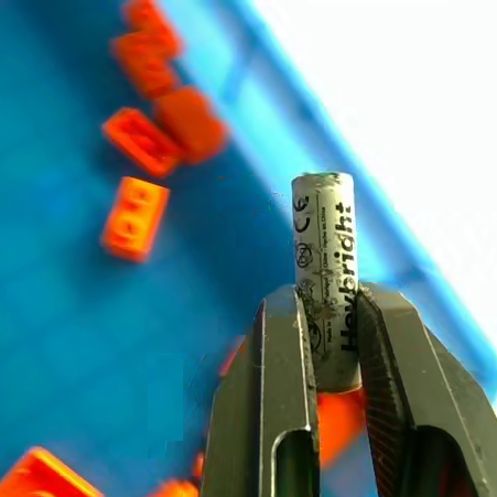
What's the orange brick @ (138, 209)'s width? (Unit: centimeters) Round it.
Around 2 centimeters, I'd say.
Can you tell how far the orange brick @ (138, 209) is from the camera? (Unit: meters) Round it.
About 0.18 meters from the camera.
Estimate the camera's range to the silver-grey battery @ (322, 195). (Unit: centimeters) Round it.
Looks like 10 centimeters.
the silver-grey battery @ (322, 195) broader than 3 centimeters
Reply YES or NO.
NO
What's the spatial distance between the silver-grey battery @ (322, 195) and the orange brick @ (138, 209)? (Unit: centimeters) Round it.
Roughly 11 centimeters in a straight line.
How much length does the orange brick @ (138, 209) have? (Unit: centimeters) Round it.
That's around 3 centimeters.
